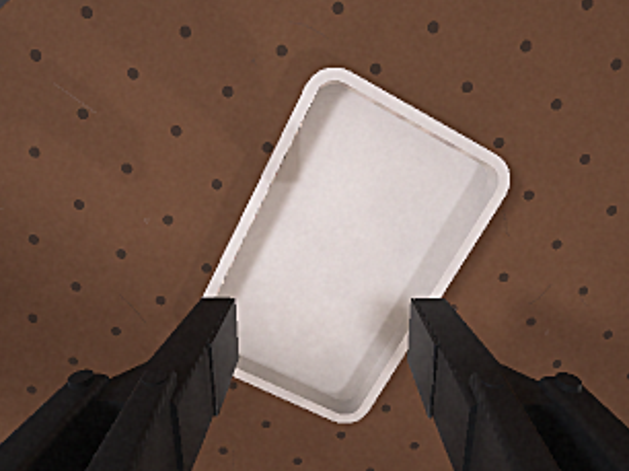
To aim at the tray at column 350, row 241, where should the TCP go, across and up or down in centimeters? -> Approximately 1.4 centimetres right and 0.6 centimetres up.
my fingertips and the spot at pixel column 40, row 194: how far apart in centimeters? -> Close to 16.5 centimetres.
Would the tray at column 350, row 241 remain out ahead of the end effector after it moves 4 centimetres forward? Return a boolean. -> True
